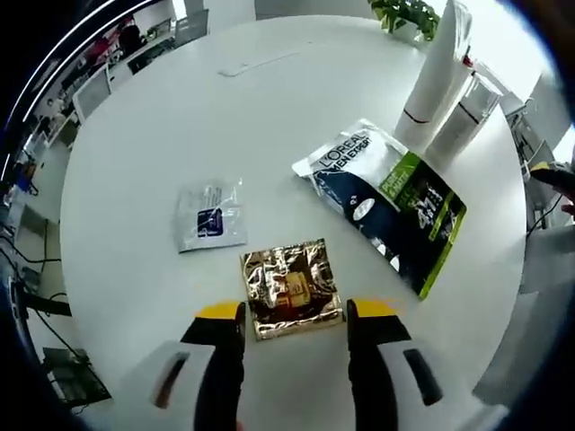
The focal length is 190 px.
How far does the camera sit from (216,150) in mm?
174

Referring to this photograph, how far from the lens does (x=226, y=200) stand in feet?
0.50

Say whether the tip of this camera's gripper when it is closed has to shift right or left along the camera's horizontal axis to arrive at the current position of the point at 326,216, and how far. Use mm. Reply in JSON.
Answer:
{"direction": "right", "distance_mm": 30}

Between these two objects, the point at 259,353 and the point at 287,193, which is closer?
the point at 259,353

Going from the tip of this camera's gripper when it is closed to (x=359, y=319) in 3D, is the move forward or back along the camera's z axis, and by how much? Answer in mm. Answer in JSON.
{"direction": "back", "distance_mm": 49}

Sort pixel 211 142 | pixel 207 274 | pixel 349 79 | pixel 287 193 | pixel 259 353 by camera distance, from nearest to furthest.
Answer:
pixel 259 353 < pixel 207 274 < pixel 287 193 < pixel 211 142 < pixel 349 79

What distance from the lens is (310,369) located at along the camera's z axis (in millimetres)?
103

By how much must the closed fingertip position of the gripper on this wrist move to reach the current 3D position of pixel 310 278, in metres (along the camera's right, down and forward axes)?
(0.016, -0.006, 0.003)

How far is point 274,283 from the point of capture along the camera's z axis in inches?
5.00

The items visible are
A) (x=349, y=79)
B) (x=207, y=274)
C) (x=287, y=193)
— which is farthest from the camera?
(x=349, y=79)

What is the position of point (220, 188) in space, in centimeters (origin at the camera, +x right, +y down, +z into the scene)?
(-6.2, -2.4, 15.7)

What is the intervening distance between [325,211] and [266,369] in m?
0.13

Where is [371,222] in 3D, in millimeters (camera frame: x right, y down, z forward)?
(63, 5, 139)

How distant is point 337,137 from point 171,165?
0.18 metres

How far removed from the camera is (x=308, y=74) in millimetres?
231

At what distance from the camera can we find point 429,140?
166 millimetres

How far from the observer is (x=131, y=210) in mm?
152

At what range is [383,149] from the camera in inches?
6.66

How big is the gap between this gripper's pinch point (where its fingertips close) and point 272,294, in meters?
0.01

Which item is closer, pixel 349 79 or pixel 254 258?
pixel 254 258

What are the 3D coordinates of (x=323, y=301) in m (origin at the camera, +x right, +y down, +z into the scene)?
(0.023, 0.059, 0.122)

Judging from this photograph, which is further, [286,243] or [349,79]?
[349,79]

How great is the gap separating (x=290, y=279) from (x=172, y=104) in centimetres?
31.0

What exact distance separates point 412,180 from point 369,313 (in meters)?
0.14

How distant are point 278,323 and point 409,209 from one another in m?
0.14

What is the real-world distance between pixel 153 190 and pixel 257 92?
178 mm

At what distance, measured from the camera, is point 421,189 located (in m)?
0.15
